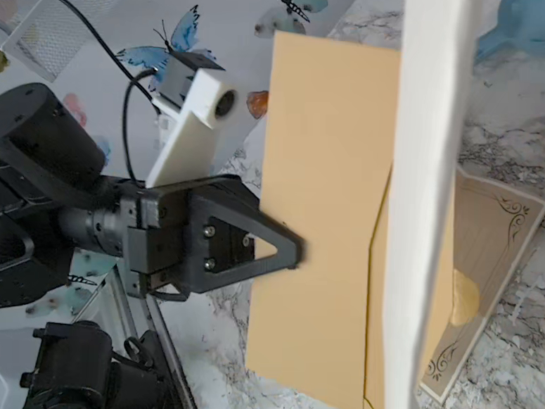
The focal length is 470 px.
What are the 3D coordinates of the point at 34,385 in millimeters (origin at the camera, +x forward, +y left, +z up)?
(501, 212, -156)

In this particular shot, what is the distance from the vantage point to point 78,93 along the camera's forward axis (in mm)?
768

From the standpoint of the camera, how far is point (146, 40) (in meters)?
0.768

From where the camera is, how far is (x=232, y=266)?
319 millimetres

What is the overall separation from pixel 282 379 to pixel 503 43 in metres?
0.397

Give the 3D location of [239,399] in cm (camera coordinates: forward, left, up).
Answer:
(52.8, 2.9, -19.4)

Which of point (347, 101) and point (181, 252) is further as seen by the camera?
point (181, 252)

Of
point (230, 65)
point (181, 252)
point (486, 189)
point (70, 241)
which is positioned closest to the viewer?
point (181, 252)

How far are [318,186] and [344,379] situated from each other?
0.115m

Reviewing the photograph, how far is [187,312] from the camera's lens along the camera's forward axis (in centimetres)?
66.8

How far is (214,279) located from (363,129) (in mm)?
132

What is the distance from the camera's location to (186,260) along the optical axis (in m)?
0.321

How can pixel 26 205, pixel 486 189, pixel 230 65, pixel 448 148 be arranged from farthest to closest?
1. pixel 230 65
2. pixel 486 189
3. pixel 26 205
4. pixel 448 148

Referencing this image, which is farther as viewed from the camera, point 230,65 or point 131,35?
point 230,65

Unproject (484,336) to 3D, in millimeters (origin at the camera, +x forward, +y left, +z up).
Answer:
(365, -177, -102)

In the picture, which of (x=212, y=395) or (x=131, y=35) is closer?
(x=212, y=395)

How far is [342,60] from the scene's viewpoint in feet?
0.854

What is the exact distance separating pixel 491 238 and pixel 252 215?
0.750ft

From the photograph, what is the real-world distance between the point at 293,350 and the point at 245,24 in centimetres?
61.5

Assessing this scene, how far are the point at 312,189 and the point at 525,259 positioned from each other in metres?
0.215

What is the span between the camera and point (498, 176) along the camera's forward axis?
1.385 ft

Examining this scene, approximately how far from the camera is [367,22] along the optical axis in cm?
71.0

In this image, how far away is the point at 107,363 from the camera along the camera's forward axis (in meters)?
0.557
